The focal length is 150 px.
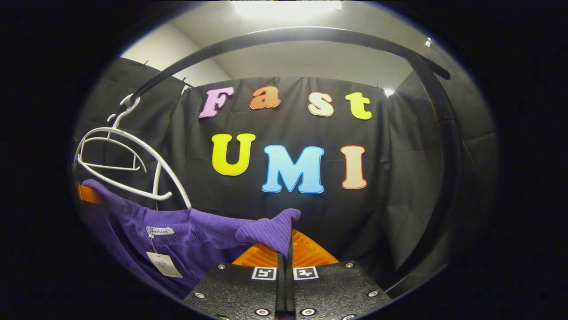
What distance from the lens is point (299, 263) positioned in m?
0.073

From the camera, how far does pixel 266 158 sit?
87.6 cm

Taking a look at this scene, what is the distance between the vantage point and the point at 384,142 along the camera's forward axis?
2.518 feet

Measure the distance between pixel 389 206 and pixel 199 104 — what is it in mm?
1545

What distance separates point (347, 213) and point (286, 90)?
3.430ft

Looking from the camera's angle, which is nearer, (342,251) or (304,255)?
(304,255)

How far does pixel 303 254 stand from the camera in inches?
3.38

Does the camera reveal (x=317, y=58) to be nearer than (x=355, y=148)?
No

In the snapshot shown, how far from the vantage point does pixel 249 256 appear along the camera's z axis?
83mm

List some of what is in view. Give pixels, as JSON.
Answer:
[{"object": "garment", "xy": [177, 231]}, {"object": "black upright post", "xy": [443, 178]}, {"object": "rail", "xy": [310, 33]}, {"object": "hanger", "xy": [146, 153]}]

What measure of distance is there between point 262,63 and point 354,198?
2.997 meters

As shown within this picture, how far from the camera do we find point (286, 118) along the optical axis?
0.902 m

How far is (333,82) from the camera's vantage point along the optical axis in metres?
0.913

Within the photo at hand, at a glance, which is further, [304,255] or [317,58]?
[317,58]

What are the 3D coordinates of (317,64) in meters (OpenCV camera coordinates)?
(0.603, -2.065, 1.969)

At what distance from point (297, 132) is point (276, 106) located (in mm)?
261

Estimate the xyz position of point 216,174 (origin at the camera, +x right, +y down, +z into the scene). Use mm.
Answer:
(-465, 82, 879)

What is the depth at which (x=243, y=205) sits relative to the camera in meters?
0.861
